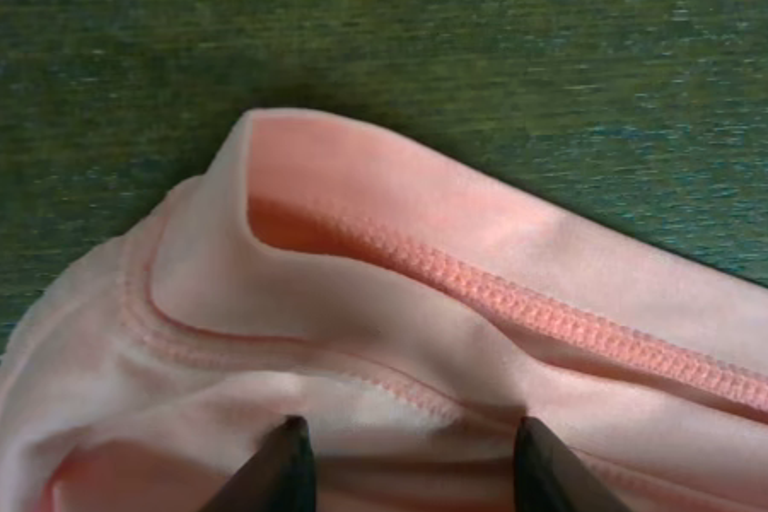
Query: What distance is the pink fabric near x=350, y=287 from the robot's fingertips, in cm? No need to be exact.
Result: approx. 3 centimeters
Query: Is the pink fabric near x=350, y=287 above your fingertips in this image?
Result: yes
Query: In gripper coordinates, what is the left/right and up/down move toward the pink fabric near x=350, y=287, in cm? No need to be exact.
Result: 1 centimeter to the left, 3 centimeters up
